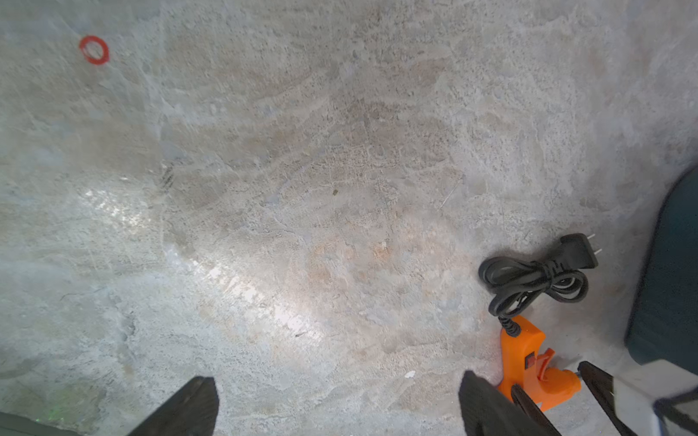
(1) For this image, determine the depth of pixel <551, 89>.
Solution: 0.185m
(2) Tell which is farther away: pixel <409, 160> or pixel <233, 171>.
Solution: Pixel <409, 160>
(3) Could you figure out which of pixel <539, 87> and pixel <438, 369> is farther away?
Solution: Pixel <438, 369>
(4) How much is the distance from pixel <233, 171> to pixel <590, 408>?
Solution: 0.488m
